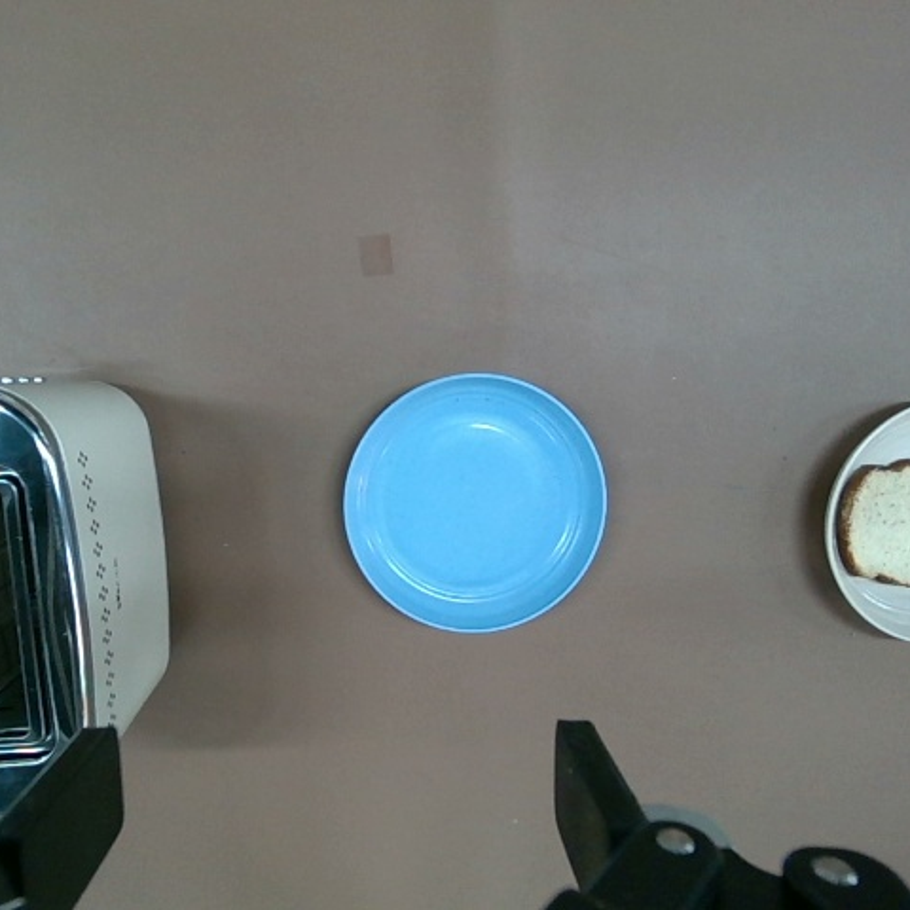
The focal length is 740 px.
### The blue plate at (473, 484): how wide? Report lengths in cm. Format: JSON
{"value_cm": 19.9}

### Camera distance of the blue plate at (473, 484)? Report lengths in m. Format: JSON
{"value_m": 0.567}

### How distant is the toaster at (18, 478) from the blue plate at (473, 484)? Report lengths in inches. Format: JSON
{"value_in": 12.5}

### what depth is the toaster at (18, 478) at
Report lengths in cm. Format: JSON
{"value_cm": 38.3}

